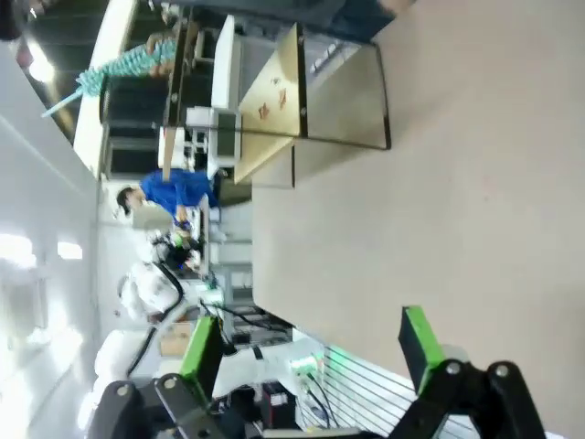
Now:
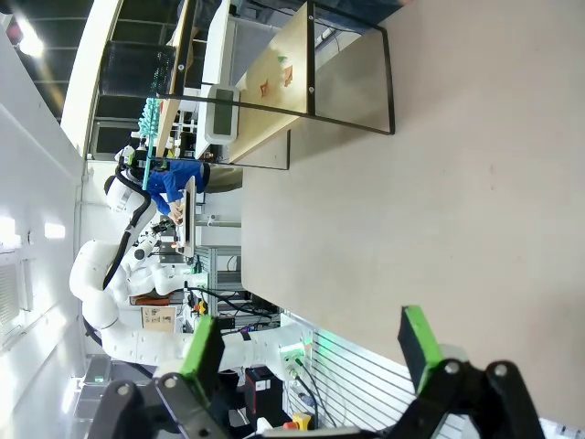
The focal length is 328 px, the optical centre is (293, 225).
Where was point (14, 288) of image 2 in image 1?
[30, 307]
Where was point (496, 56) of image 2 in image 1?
[484, 64]
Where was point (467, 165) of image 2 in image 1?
[460, 176]
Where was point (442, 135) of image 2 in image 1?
[436, 148]
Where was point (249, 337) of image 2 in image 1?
[260, 353]
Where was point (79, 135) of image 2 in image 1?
[92, 157]
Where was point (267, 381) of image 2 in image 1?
[283, 396]
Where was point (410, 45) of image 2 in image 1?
[403, 59]
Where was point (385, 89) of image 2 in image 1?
[380, 104]
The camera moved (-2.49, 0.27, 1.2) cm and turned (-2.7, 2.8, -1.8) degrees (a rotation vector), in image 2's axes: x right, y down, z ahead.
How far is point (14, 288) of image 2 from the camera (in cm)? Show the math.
Same point in image 1: (30, 307)
Lens distortion: too large to triangulate
Depth by eye: about 235.9 cm
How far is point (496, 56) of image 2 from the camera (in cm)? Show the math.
Same point in image 1: (484, 64)
Lens distortion: too large to triangulate
Depth by eye: about 31.2 cm
